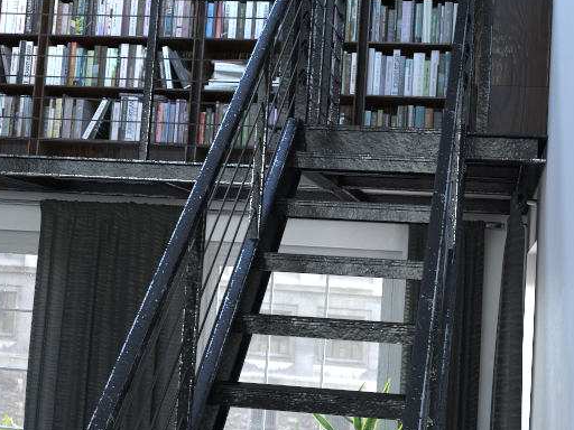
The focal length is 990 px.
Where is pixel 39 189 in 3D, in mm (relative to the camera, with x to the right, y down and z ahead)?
(-1404, -145, 5760)

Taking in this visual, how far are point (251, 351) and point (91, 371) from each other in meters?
0.89

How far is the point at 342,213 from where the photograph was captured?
3.04 meters

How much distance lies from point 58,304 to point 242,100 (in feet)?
11.0

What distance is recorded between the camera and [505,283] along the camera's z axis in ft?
12.1

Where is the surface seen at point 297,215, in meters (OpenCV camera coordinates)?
(0.03, 0.00, 3.07)

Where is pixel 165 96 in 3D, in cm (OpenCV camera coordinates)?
(-67, -65, 550)

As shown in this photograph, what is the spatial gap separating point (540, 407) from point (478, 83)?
43.3 inches

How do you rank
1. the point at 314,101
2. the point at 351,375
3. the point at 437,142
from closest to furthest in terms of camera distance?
the point at 437,142
the point at 314,101
the point at 351,375

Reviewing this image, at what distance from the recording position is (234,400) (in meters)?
2.50

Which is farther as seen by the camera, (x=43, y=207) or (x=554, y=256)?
(x=43, y=207)

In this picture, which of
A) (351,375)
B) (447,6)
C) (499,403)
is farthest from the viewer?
(351,375)

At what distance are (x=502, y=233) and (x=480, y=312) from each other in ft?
1.47

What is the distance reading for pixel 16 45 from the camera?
5.91 metres

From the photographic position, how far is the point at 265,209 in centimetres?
297

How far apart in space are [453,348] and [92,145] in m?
2.30

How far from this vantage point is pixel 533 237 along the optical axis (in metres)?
4.20

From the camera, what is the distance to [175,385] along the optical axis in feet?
17.9

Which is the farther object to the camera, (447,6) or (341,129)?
(447,6)

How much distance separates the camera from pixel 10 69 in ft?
18.7

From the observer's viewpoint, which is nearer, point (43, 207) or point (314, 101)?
point (314, 101)

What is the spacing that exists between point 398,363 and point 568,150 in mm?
3272

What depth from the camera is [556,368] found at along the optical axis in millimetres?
2283
